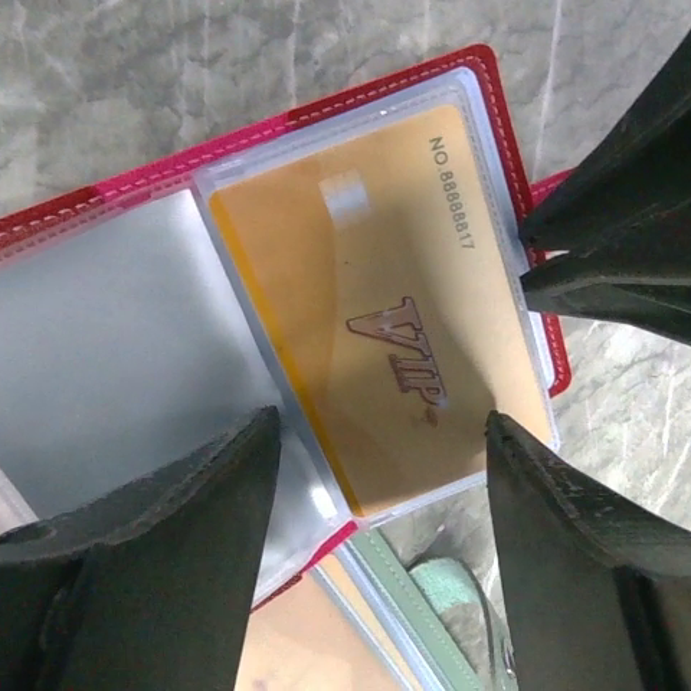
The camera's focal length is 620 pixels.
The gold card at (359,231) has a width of 58 mm.
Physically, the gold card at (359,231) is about 86 mm in length.
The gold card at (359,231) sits 136 mm from the camera.
